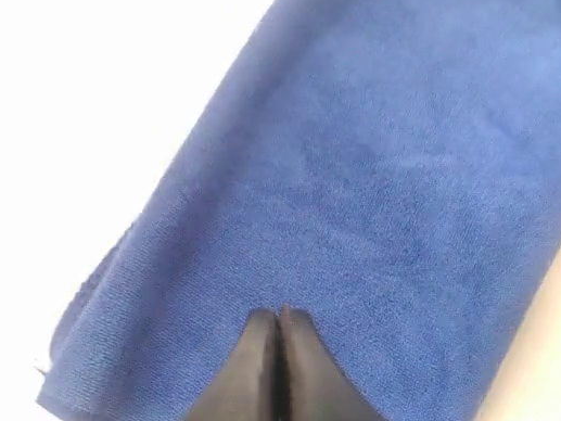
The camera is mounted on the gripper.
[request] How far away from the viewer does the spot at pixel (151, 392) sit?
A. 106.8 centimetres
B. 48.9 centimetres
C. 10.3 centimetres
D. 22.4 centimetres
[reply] D.
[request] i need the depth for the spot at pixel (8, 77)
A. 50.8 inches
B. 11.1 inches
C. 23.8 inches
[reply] B.
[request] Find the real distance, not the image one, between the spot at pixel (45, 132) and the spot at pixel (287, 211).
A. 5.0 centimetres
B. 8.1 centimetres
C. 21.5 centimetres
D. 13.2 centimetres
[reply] D.
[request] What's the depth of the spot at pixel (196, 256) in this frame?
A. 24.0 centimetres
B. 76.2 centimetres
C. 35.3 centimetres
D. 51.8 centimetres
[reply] A.
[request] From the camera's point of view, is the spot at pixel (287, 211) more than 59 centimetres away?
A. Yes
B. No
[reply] B.
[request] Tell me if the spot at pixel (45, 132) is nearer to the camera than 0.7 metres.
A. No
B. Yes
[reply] B.
